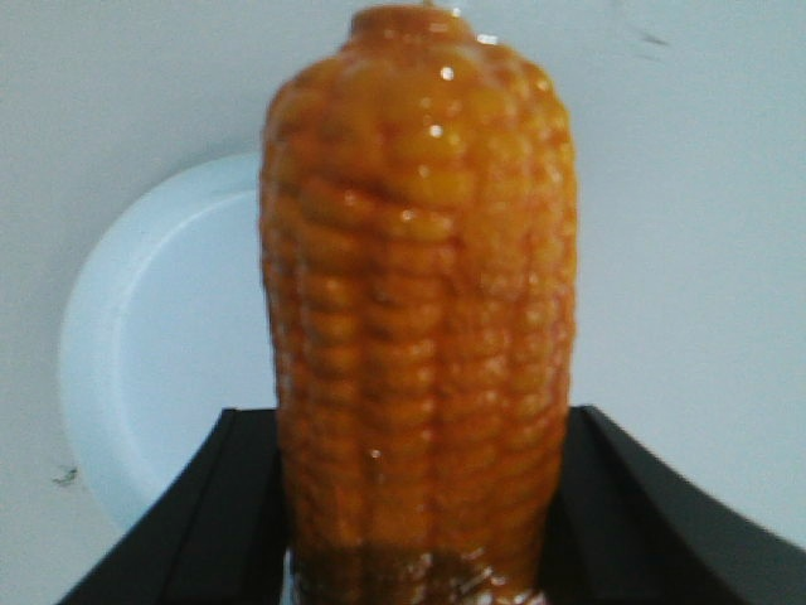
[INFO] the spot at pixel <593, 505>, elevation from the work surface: 174mm.
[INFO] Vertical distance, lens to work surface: 259mm.
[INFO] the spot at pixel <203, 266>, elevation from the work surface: 0mm.
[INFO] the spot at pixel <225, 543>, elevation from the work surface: 184mm.
